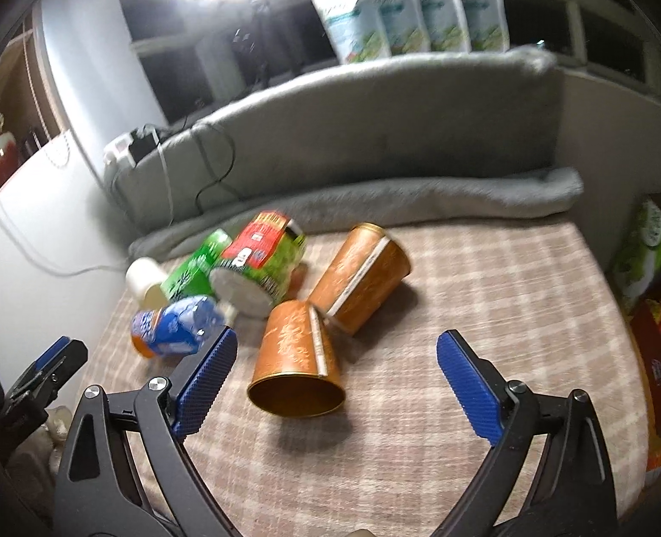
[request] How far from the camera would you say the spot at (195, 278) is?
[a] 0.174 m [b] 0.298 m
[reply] b
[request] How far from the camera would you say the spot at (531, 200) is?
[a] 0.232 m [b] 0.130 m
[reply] a
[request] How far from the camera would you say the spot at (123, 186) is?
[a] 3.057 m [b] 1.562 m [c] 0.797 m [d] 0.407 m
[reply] d
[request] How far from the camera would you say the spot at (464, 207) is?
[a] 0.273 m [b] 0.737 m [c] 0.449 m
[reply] a
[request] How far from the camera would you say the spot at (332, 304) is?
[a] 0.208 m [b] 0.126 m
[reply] a
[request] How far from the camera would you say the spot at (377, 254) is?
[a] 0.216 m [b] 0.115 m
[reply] a
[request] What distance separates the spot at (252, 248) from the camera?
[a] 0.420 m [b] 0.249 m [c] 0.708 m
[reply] b
